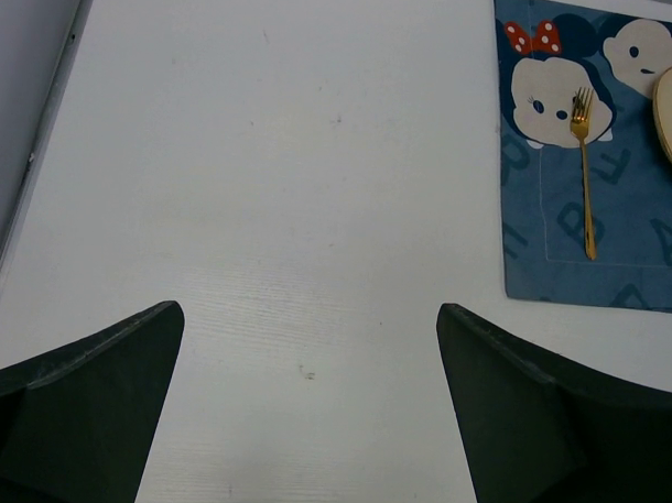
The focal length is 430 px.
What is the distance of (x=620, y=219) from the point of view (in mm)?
495

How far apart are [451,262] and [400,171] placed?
0.367 ft

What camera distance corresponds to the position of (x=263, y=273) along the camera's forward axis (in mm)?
417

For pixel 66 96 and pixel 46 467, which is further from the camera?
pixel 66 96

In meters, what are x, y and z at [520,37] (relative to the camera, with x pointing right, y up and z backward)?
(0.231, 0.268, -0.546)

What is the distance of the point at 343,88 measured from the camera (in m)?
0.49

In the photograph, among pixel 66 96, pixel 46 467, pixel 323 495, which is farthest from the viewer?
pixel 66 96

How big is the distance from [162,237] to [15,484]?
366mm

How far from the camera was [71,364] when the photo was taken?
8.6 centimetres

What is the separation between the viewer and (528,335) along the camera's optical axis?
442 mm

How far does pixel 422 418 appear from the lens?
40.4cm

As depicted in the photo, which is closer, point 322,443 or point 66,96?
point 322,443

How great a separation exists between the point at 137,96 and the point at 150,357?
1.345 feet

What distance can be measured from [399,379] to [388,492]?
0.10 meters

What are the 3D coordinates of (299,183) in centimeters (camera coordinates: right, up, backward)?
(-3.8, 7.1, -44.8)

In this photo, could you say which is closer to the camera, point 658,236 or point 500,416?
point 500,416

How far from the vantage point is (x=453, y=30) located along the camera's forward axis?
1.749 ft

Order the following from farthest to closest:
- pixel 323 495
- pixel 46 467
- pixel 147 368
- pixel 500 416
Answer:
pixel 323 495 > pixel 147 368 > pixel 500 416 > pixel 46 467

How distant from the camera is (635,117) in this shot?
53.8cm

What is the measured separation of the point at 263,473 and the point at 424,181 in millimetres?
331

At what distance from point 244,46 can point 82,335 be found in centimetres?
34.6

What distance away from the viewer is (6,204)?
15.78 inches

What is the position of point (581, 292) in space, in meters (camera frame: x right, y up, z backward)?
(0.262, -0.044, -0.462)
